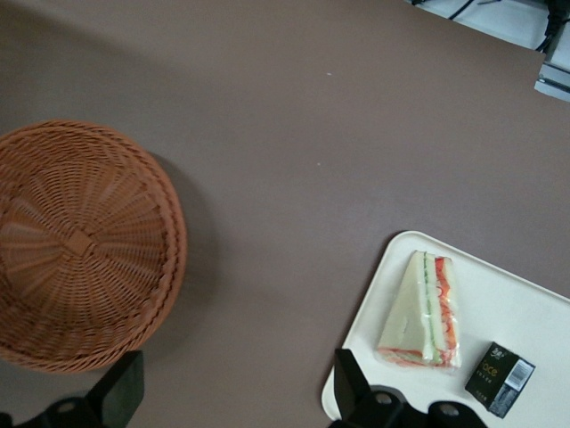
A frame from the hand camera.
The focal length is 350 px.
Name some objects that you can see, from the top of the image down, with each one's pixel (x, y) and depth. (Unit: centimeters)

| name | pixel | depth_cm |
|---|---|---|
| brown wicker basket | [93, 230] | 43.5 |
| white tray | [524, 316] | 45.1 |
| wrapped sandwich | [420, 328] | 37.0 |
| small black box | [501, 374] | 40.5 |

